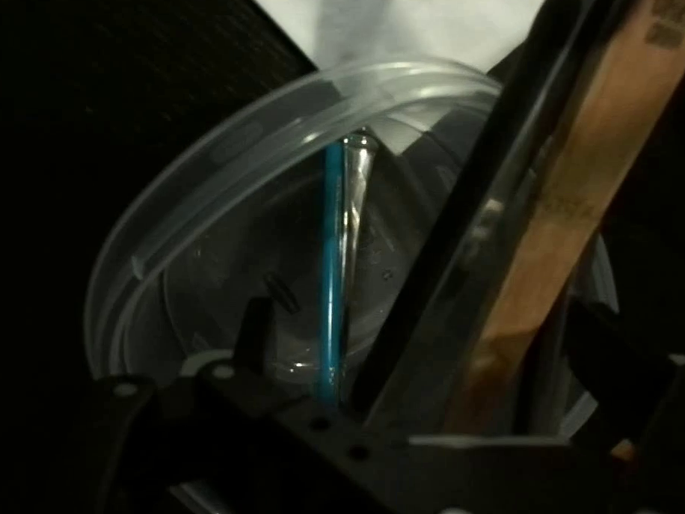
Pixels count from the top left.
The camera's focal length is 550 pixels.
### What is the depth value of the spot at pixel (369, 36)? No need to be exact.
22 centimeters

### What is the depth value of the spot at pixel (30, 109)? No need to be exact.
20 centimeters

### What is the depth value of the spot at pixel (390, 141)? No need to be exact.
23 centimeters

### What is the depth value of the spot at pixel (16, 56)? No need to be exact.
19 centimeters

### What is the depth value of the spot at pixel (614, 473)? No need to be exact.
9 centimeters

### What is the depth value of the spot at pixel (323, 429)? No need to be exact.
9 centimeters

